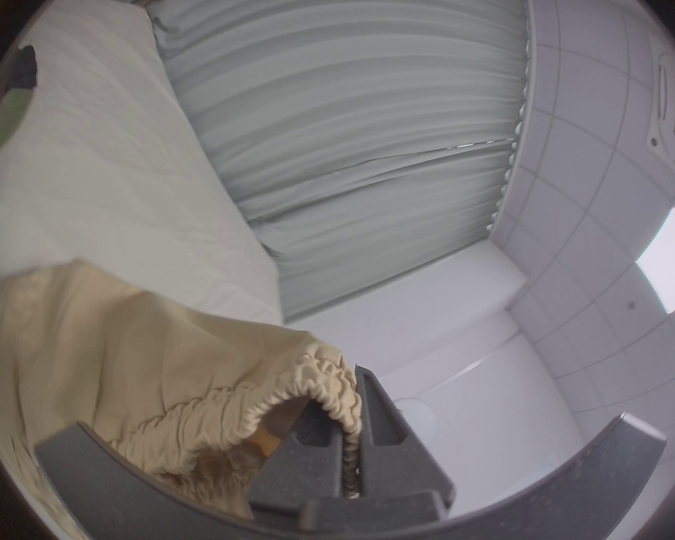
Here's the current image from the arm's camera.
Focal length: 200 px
From the camera, how far is the spot at pixel (317, 307)?
Options: 4.5 m | 9.5 m | 1.0 m | 2.1 m
2.1 m
I want to know how far the spot at pixel (369, 343) is from the camera.
Options: 3.1 m | 5.0 m | 8.1 m | 1.9 m
1.9 m
What distance separates the spot at pixel (404, 254) from the camera?
Options: 1.9 m | 3.4 m
1.9 m
Tell me the distance between the spot at pixel (404, 254) and the spot at pixel (317, 307).
Options: 0.5 m | 1.1 m
1.1 m
How far away from the viewer does the spot at pixel (352, 220) sit?
Options: 0.7 m | 1.5 m
1.5 m
Can you tell if the spot at pixel (421, 416) is closer to the camera than the spot at pixel (176, 240)?
Options: Yes | No
No
Let me know the depth of the spot at pixel (492, 339).
Options: 2.0 m | 3.9 m | 7.6 m
2.0 m
